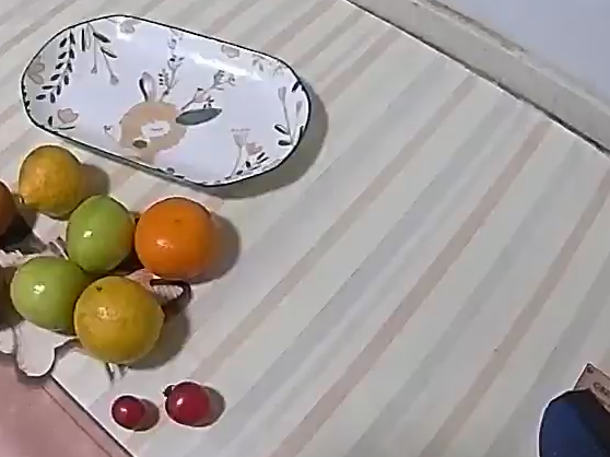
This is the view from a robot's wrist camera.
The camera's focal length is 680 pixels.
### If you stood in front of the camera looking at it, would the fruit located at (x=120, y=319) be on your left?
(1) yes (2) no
(2) no

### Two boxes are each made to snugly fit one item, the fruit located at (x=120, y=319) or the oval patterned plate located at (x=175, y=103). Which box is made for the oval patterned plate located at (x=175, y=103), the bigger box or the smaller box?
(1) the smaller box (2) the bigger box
(2) the bigger box

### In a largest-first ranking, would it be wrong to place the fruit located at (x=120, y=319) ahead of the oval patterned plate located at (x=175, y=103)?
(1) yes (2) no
(1) yes

